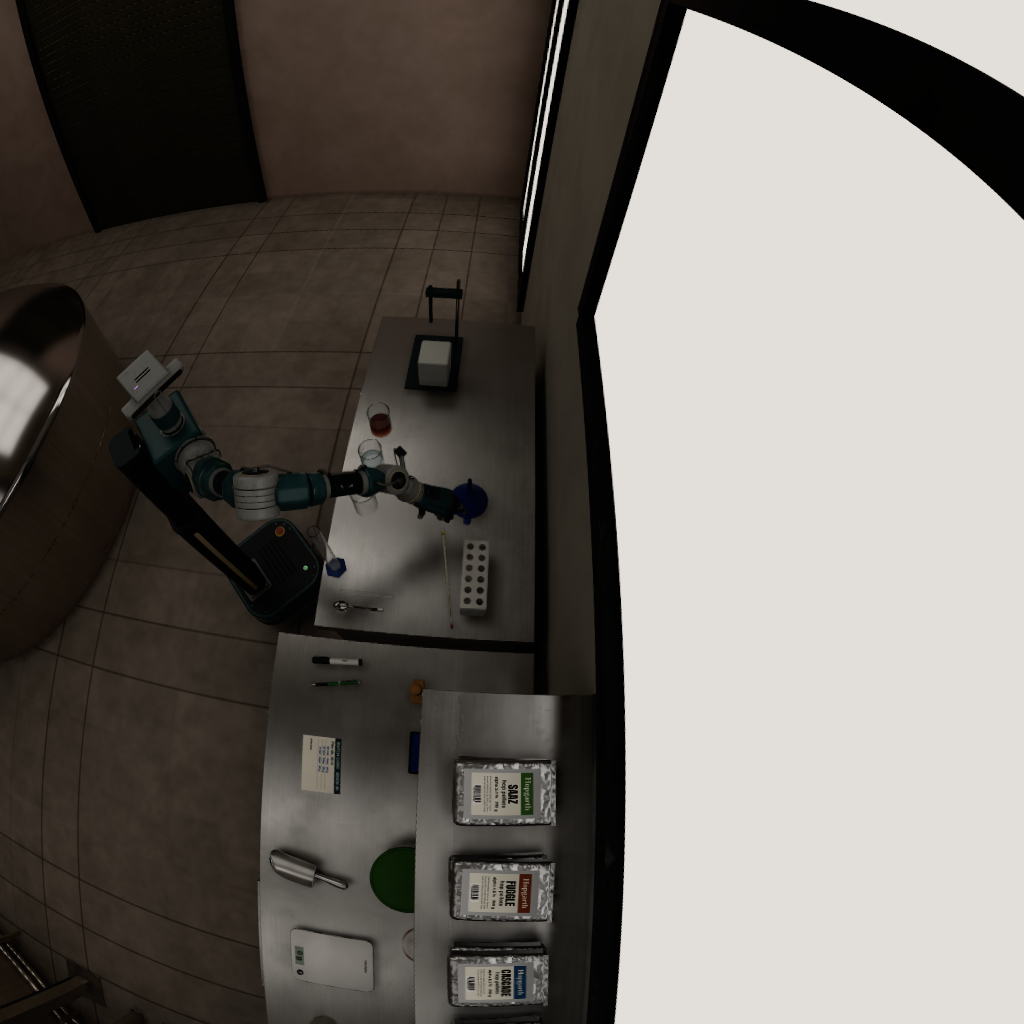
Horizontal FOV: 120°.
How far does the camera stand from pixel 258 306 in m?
2.96

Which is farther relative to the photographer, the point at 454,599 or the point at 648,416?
the point at 454,599

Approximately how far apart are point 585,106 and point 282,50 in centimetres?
343.0

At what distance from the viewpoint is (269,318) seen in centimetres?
291.1

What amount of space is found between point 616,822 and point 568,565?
0.66 m

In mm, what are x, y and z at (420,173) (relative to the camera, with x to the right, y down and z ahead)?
(-826, -3055, 3617)

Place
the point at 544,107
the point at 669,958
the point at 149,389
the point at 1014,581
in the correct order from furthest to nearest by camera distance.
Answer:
the point at 544,107 → the point at 149,389 → the point at 669,958 → the point at 1014,581

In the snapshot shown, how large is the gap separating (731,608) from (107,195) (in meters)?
6.29

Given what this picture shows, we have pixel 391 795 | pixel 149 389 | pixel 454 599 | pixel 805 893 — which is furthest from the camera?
pixel 454 599

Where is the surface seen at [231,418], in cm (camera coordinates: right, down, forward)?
(-165.9, -55.3, 252.3)

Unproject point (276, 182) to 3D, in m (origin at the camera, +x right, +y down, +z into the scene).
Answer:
(-2.243, -3.138, 3.526)

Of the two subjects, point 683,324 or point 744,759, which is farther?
point 683,324

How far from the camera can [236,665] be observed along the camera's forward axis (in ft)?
6.37

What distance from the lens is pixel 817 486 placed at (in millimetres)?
283

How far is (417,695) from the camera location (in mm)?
1116

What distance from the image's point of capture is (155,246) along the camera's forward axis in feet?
10.82

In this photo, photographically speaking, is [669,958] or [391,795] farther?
[391,795]

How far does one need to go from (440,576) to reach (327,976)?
1.18 m

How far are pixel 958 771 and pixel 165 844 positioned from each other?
2.68 metres

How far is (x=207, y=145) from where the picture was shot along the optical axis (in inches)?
117.44

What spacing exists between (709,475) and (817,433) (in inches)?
6.50

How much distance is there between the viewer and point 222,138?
2.96m

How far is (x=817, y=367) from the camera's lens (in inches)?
11.05
